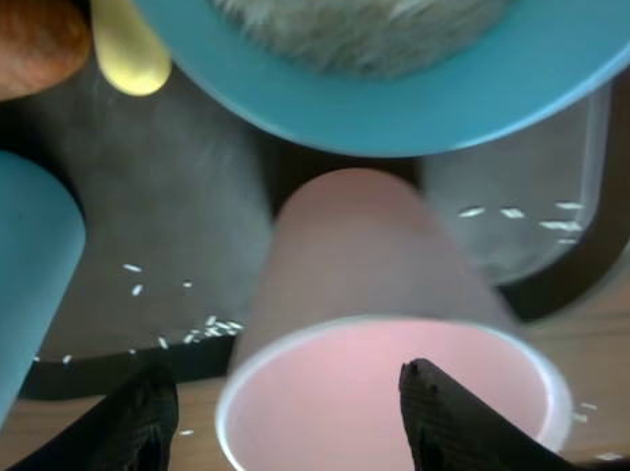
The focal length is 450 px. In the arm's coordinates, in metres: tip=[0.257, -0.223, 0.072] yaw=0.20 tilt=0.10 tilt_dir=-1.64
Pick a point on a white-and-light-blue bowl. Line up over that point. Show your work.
White-and-light-blue bowl: at (582, 26)
Where the gripper would land: (286, 241)
Error right in the picture ≈ 0.062 m
Error up in the picture ≈ 0.067 m
Picture right, in the arm's axes = (cos(yaw), sin(yaw)) = (cos(0.20), sin(0.20)) = (0.980, 0.199)
Picture up, in the arm's axes = (-sin(yaw), cos(yaw)) = (-0.199, 0.980)
Move = error right · picture right + error up · picture up = 0.062 · (0.980, 0.199) + 0.067 · (-0.199, 0.980) = (0.047, 0.078) m
Goal = tip + move = (0.257, -0.223) + (0.047, 0.078) = (0.304, -0.145) m
Length of the move = √(0.047² + 0.078²) = 0.091 m
Lined up before moving (within 0.02 m)? 0.091 ≥ 0.02, so no
